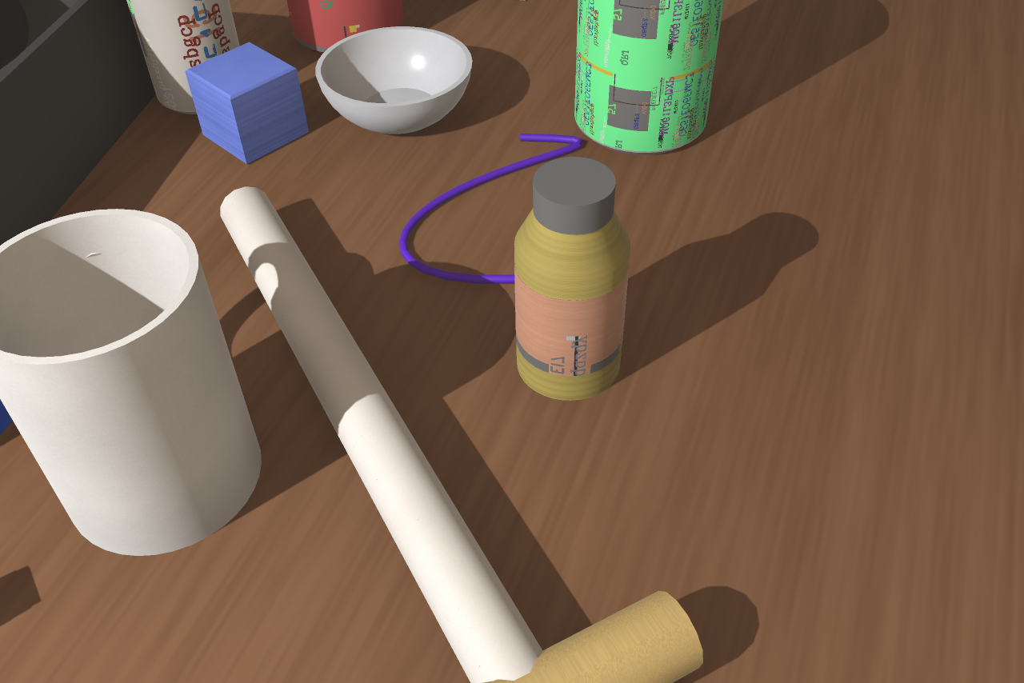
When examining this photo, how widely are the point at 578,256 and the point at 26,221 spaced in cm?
29.2

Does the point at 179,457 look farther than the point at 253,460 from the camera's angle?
No

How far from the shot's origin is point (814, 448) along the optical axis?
0.387m

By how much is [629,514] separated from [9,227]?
0.326m

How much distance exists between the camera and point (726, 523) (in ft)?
1.190

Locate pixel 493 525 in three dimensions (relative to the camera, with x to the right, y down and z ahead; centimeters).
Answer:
(-0.7, 6.9, 36.4)

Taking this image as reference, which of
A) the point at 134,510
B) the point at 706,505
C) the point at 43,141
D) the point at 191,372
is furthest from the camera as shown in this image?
the point at 43,141

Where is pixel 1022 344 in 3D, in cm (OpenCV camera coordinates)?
(22.2, 0.1, 42.5)

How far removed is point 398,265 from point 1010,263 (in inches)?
11.44

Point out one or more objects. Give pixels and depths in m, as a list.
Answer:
- mug (131, 401): 0.305 m
- bottle (570, 281): 0.360 m

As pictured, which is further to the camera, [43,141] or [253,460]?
[43,141]

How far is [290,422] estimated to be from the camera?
40.1 centimetres

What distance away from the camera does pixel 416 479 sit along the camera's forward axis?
1.142 ft

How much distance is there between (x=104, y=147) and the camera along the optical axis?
0.538 meters

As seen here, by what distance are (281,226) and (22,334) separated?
0.142 m

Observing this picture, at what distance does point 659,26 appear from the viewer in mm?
473

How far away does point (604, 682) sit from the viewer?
0.295 meters

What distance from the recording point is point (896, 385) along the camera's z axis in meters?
0.410
